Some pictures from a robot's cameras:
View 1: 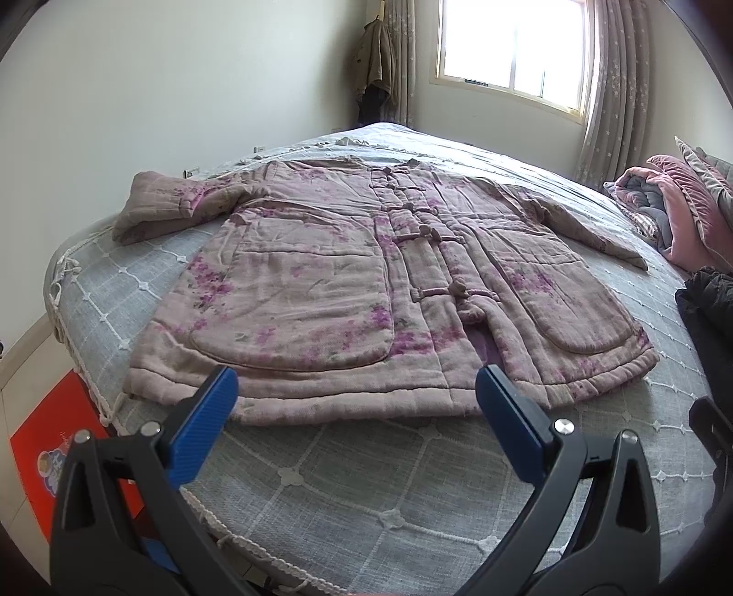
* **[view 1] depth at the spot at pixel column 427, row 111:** 2140 millimetres
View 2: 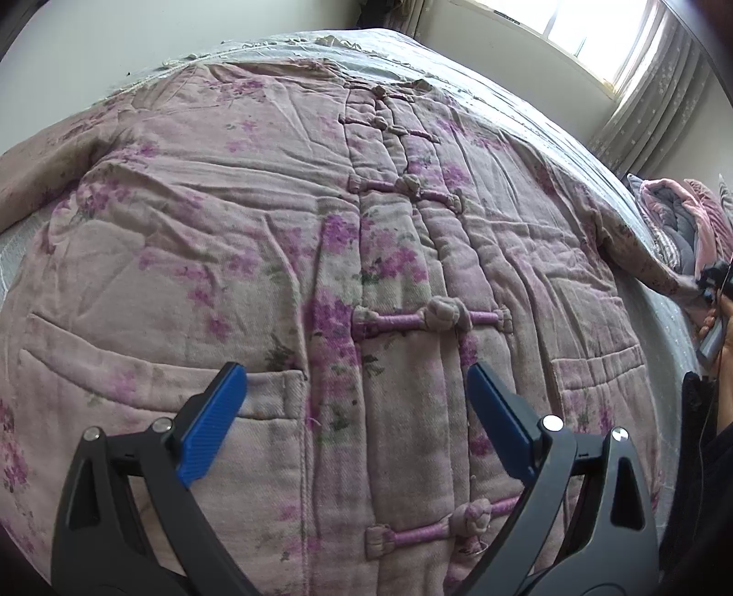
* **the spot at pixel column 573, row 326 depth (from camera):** 172 millimetres
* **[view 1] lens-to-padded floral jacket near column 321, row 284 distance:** 263 millimetres
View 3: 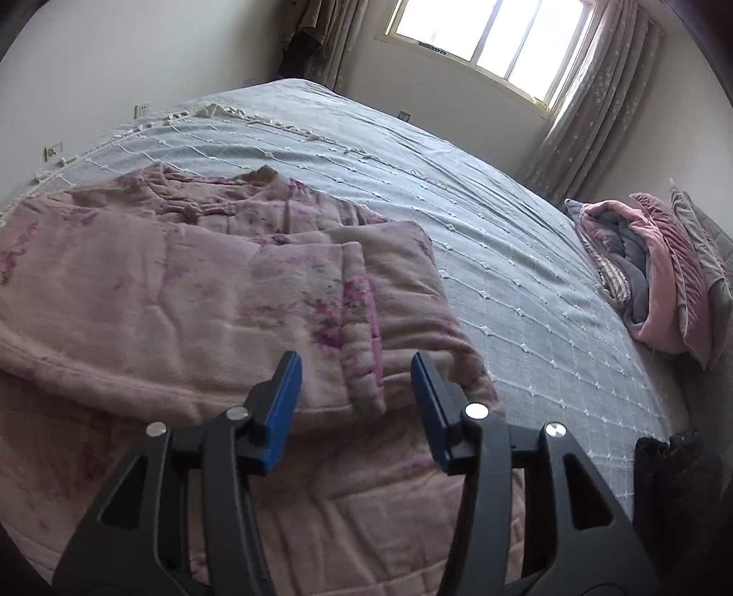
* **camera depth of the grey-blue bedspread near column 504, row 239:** 558 millimetres
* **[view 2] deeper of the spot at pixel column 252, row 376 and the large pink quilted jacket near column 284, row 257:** the large pink quilted jacket near column 284, row 257
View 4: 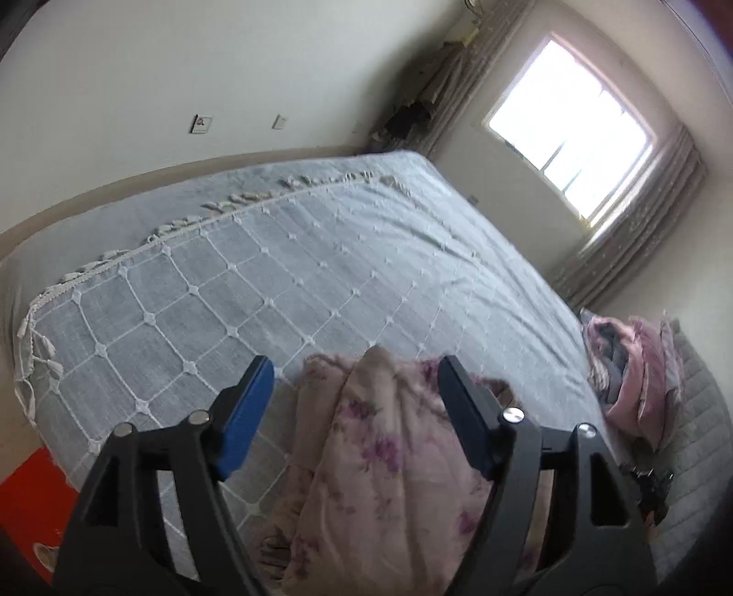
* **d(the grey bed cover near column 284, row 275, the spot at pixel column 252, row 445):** 243 millimetres
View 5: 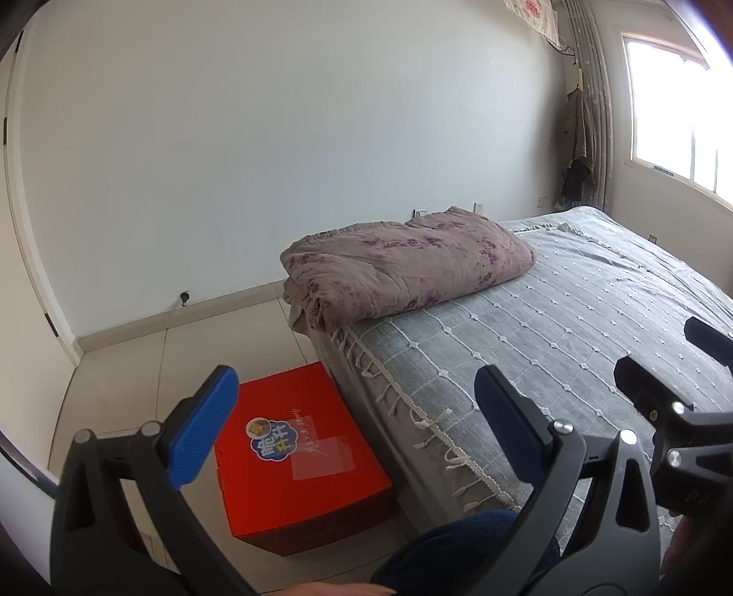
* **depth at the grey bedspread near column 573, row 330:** 403 millimetres
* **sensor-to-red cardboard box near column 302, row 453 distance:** 373 millimetres
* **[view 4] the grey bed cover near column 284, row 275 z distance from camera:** 400 millimetres
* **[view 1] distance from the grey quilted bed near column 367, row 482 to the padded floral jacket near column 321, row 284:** 176 millimetres
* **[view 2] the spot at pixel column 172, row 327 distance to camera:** 106 millimetres
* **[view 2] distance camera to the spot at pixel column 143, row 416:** 83 millimetres
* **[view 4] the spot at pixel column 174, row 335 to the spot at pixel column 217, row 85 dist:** 1060 millimetres
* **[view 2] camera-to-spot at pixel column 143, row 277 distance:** 111 millimetres
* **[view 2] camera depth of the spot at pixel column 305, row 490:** 90 millimetres
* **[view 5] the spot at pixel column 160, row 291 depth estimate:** 1094 millimetres
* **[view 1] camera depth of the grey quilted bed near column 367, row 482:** 154 millimetres
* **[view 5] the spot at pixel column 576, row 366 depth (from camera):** 329 millimetres
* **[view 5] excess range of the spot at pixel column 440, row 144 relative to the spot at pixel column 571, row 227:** 443 millimetres
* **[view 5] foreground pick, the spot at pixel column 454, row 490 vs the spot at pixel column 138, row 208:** the spot at pixel column 454, row 490
